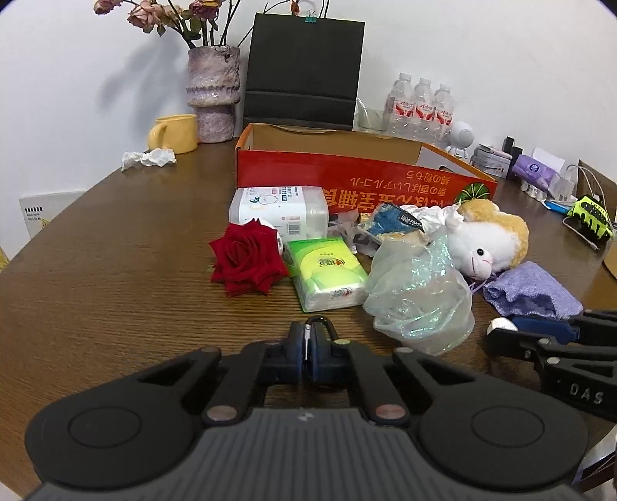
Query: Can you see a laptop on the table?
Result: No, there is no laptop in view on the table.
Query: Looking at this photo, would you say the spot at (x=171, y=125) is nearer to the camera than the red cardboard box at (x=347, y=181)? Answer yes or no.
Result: no
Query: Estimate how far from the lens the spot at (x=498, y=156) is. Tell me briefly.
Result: 713 mm.
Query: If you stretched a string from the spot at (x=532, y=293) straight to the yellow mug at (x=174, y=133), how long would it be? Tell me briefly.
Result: It's about 646 mm.
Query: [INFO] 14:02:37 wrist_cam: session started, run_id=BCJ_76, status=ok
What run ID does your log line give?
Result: BCJ_76
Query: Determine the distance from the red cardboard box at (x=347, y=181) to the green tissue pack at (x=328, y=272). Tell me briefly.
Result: I get 132 mm.
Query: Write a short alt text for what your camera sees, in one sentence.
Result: A robot gripper faces a dark wooden table cluttered with household items, with a white wall behind.
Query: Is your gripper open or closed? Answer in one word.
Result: Closed
